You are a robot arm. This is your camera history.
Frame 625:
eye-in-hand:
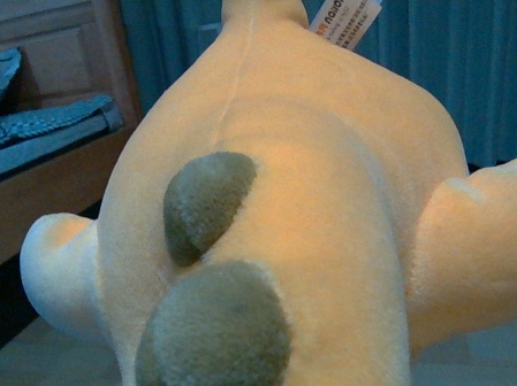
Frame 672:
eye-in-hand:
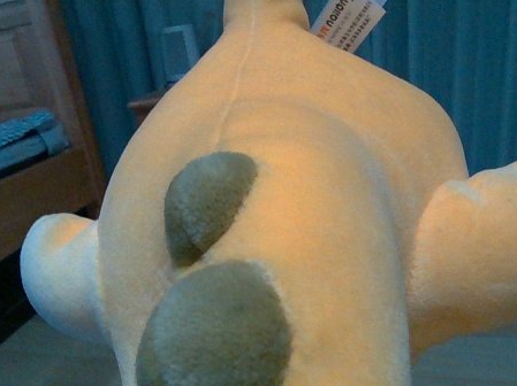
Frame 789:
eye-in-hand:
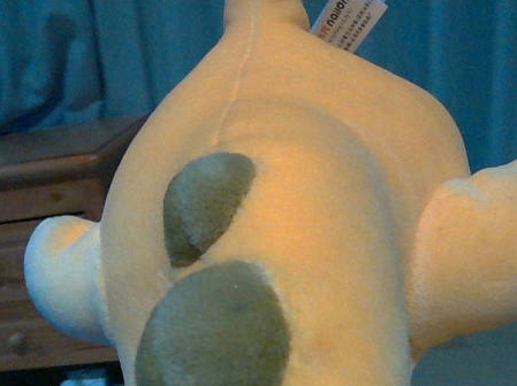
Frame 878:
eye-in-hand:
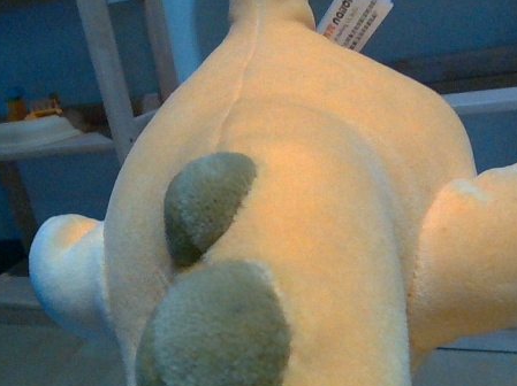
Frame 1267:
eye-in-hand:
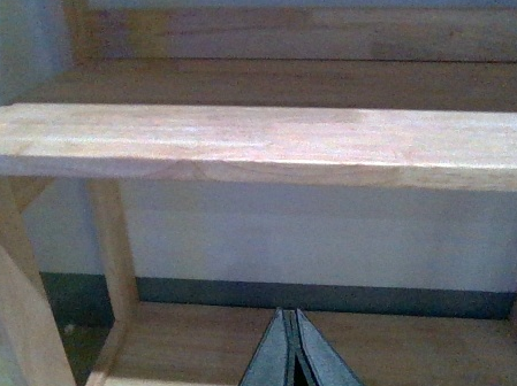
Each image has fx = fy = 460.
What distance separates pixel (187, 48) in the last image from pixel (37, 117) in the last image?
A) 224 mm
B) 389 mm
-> A
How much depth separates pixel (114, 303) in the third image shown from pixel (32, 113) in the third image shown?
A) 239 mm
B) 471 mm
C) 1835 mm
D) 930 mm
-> D
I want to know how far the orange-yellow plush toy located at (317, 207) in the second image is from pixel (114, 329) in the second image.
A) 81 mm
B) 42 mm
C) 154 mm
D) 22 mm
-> A
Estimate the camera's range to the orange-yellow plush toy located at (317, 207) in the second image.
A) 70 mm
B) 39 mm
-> A
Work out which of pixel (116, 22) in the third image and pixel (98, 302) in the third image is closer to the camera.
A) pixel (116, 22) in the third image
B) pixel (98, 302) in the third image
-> B
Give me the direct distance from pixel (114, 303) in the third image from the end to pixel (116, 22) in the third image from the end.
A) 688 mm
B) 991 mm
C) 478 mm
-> B
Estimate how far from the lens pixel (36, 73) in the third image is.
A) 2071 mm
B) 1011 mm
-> B
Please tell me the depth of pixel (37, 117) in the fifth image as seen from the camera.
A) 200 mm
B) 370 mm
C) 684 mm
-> B
